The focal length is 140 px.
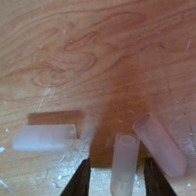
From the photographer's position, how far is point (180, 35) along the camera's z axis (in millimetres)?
75

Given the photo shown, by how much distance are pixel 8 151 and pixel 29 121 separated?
3.0 centimetres

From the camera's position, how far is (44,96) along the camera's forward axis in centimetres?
10.3

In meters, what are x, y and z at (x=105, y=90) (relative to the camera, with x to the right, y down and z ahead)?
(0.006, -0.005, 0.092)

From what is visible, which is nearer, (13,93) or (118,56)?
(118,56)

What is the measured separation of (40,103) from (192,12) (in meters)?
0.110

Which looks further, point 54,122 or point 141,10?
point 54,122

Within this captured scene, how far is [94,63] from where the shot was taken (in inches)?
3.55

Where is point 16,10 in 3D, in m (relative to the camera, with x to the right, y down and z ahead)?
(-0.051, -0.053, 0.094)

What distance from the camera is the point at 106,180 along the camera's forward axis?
107 mm

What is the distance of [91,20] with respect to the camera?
85mm

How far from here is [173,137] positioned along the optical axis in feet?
0.292

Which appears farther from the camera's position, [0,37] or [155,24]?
[0,37]

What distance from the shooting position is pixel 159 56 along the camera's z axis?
80mm

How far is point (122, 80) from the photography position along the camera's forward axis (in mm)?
88

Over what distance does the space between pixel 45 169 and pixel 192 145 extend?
0.344 feet

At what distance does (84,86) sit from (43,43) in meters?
0.037
